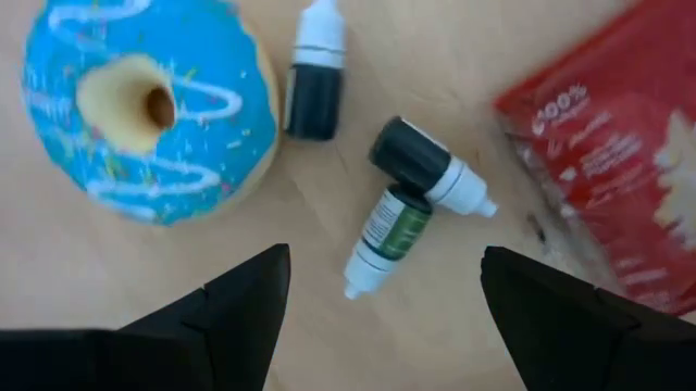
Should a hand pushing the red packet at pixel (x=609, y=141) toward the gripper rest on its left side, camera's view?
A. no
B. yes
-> A
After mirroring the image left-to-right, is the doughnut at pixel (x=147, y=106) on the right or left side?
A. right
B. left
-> A
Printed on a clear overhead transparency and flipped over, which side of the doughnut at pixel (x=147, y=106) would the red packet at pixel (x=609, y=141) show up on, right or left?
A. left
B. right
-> A
